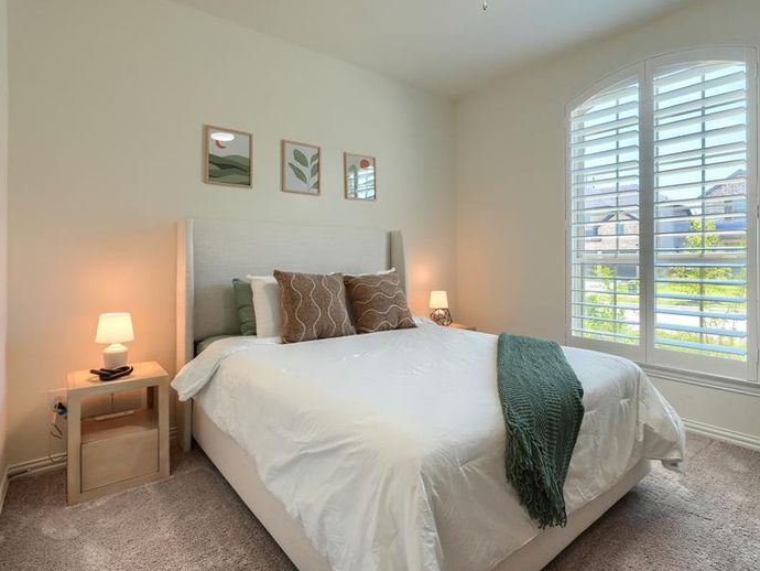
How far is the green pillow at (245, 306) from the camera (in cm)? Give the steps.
Endpoints: (241, 278), (247, 335)
True size ≈ 36.4 cm
Size in the image = sqrt((247 - 241)^2 + (335 - 278)^2) = 57 px
Focal length ≈ 430 px
Distance = focal length * true size / size in the image = 430 * 36.4 / 57 = 274.6 cm
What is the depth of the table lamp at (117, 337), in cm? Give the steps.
Endpoints: (114, 312), (114, 369)
True size ≈ 30.4 cm
Size in the image = 369 - 312 = 57 px
Distance = focal length * true size / size in the image = 430 * 30.4 / 57 = 229.3 cm
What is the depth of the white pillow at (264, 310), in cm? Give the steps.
Endpoints: (262, 275), (271, 337)
True size ≈ 37.9 cm
Size in the image = sqrt((271 - 262)^2 + (337 - 275)^2) = 63 px
Distance = focal length * true size / size in the image = 430 * 37.9 / 63 = 258.7 cm
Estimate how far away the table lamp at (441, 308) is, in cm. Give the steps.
Endpoints: (435, 290), (443, 325)
True size ≈ 33.0 cm
Size in the image = sqrt((443 - 435)^2 + (325 - 290)^2) = 36 px
Distance = focal length * true size / size in the image = 430 * 33.0 / 36 = 394.2 cm
